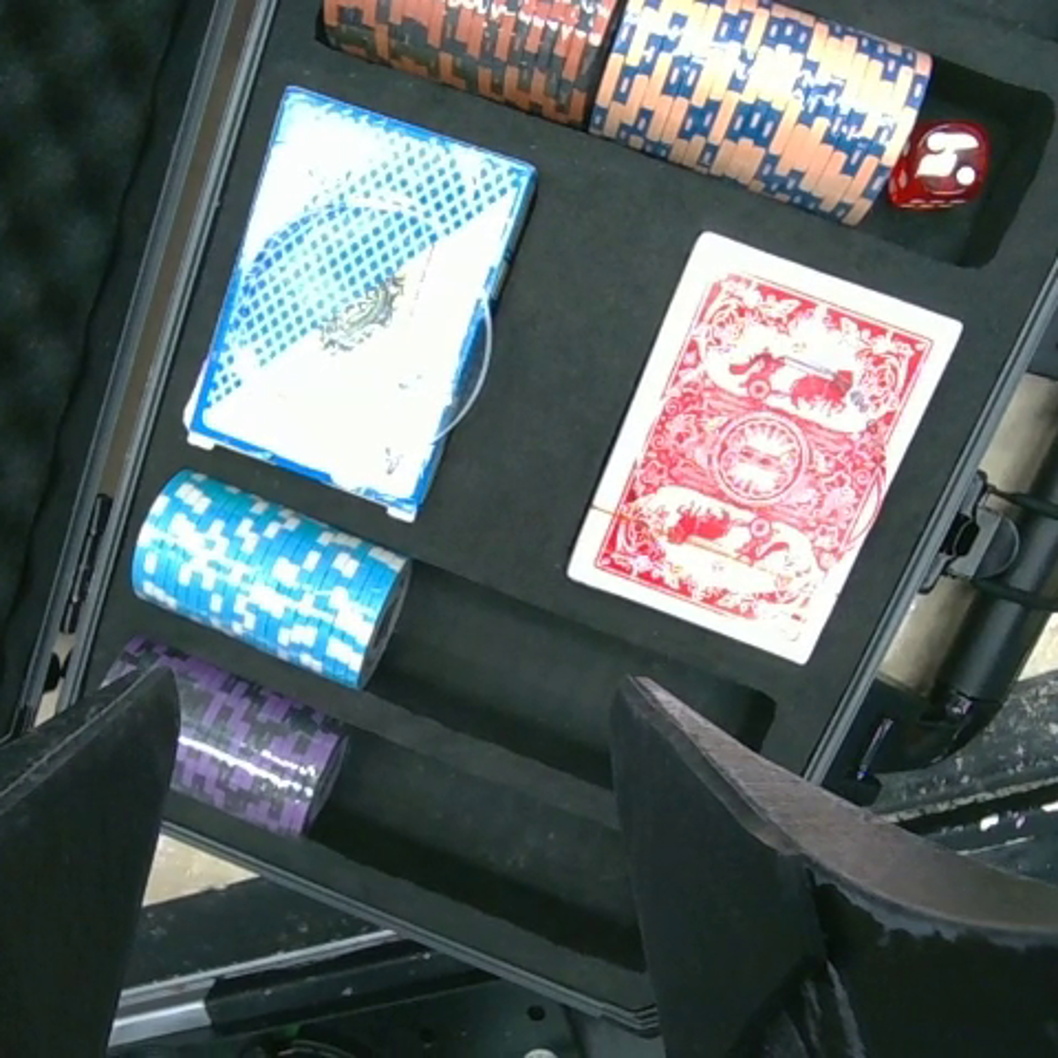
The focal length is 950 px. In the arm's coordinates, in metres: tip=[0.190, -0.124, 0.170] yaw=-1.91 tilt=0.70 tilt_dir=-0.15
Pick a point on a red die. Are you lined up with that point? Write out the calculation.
Red die: pixel (937, 181)
Going straight down, the gripper lands at: (473, 563)
Error right in the image ≈ 0.111 m
Error up in the image ≈ 0.097 m
Image right, in the arm's axes = (cos(yaw), sin(yaw)) = (cos(-1.91), sin(-1.91)) = (-0.333, -0.943)
Image up, in the arm's axes = (-sin(yaw), cos(yaw)) = (0.943, -0.333)
Move = error right × image right + error up × image up = 0.111 × (-0.333, -0.943) + 0.097 × (0.943, -0.333) = (0.055, -0.137) m
Goal = tip + move = (0.190, -0.124) + (0.055, -0.137) = (0.245, -0.261) m
Distance to move = √(0.055² + (-0.137)²) = 0.148 m
Lined up (within 0.02 m)? 0.148 ≥ 0.02, so no
